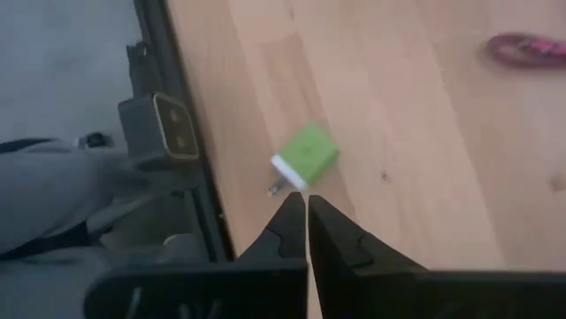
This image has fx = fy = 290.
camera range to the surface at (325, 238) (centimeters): 8
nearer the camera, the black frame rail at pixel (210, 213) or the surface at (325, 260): surface at (325, 260)
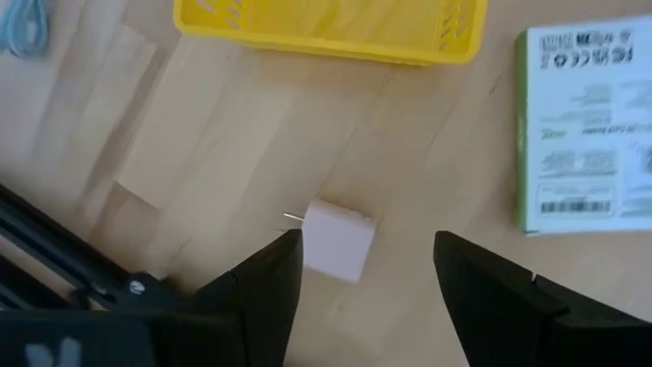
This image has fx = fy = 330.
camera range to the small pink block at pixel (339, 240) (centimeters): 21
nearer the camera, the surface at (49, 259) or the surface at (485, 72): surface at (485, 72)
